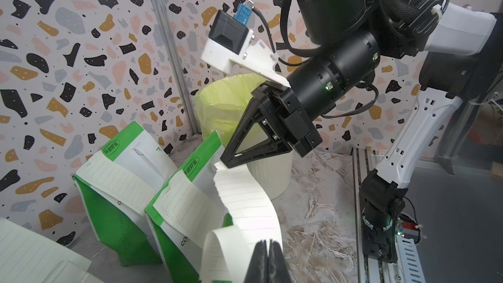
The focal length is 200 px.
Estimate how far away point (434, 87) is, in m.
0.377
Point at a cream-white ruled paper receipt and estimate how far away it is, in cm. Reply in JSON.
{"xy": [105, 175], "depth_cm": 38.7}
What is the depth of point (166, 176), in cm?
52.5
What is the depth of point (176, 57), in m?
0.812
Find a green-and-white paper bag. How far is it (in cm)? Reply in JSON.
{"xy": [137, 157], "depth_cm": 47.2}
